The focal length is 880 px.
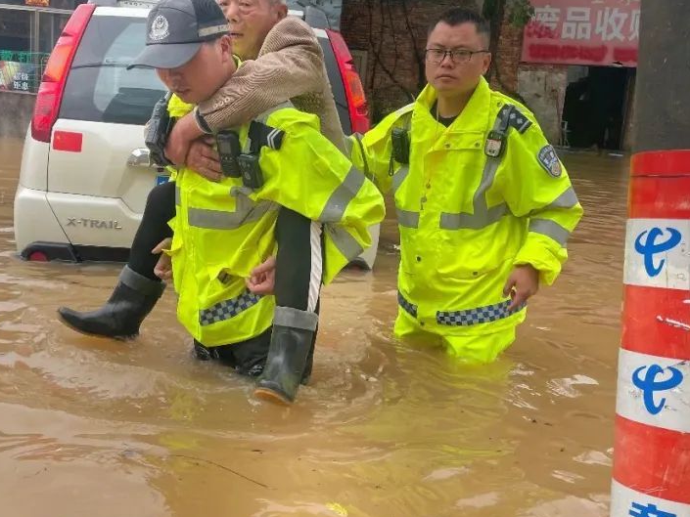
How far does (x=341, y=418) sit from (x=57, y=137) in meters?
2.40

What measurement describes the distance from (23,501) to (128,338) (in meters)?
1.48

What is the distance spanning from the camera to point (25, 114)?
44.9 ft

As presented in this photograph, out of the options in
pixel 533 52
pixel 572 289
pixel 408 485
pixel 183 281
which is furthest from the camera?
pixel 533 52

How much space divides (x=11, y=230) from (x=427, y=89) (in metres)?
3.55

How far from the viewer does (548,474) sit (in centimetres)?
263

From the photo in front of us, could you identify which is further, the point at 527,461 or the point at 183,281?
the point at 183,281

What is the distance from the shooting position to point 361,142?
3880mm

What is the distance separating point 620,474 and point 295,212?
1440mm

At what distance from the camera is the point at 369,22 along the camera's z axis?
18.3m

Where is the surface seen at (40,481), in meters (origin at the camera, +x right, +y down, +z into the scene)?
(-0.78, 0.57, 2.23)

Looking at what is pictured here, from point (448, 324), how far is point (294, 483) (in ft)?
4.93

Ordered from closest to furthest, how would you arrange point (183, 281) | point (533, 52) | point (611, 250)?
1. point (183, 281)
2. point (611, 250)
3. point (533, 52)

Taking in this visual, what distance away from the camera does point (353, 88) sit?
16.5ft

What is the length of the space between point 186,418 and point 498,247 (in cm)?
153

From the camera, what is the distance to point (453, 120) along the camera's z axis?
11.9 feet

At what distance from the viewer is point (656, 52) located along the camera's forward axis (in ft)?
6.18

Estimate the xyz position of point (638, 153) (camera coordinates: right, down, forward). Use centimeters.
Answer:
(63, -23, 193)

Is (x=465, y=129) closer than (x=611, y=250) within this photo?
Yes

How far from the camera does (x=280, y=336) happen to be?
297 cm

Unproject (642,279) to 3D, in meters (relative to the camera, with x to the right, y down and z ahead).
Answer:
(0.63, 0.04, 1.91)

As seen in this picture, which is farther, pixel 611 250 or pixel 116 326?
pixel 611 250

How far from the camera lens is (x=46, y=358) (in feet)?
10.6
